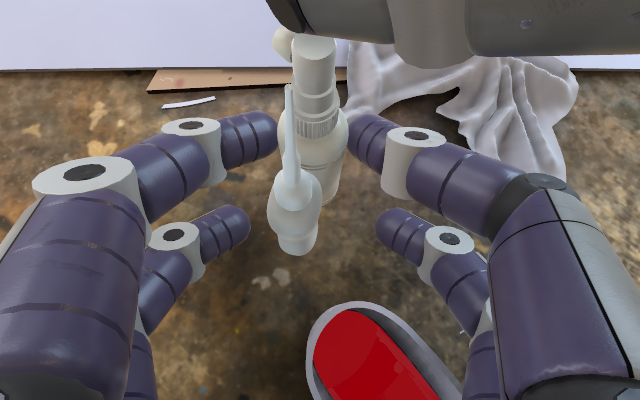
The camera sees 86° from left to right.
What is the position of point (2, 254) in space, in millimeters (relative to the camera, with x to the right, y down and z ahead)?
(-70, 12, 76)

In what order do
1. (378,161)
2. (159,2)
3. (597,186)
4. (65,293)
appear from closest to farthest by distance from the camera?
1. (65,293)
2. (378,161)
3. (597,186)
4. (159,2)

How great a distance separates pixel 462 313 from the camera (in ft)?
0.509

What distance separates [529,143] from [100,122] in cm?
32.0

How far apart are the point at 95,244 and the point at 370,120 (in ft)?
0.428

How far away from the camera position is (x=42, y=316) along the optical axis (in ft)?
0.198

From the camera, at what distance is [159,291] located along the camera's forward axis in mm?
154

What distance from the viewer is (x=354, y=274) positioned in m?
0.230

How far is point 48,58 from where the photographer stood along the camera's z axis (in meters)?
0.269

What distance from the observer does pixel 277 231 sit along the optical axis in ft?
0.547

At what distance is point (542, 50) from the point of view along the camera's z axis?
71 millimetres

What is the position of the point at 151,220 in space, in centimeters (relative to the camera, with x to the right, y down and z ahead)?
(-6.2, 0.7, 12.5)

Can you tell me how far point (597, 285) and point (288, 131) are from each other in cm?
7.8

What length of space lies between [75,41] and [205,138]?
0.716ft

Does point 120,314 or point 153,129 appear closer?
point 120,314

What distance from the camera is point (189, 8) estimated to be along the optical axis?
28.7cm

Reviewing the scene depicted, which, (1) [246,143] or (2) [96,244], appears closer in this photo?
(2) [96,244]

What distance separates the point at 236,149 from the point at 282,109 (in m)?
0.117

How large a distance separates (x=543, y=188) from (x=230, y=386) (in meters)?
0.197

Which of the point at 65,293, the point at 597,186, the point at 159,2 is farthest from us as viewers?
the point at 159,2

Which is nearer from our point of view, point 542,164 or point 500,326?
point 500,326

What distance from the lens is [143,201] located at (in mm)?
119

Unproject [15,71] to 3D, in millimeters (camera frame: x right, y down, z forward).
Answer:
(-238, -100, 268)
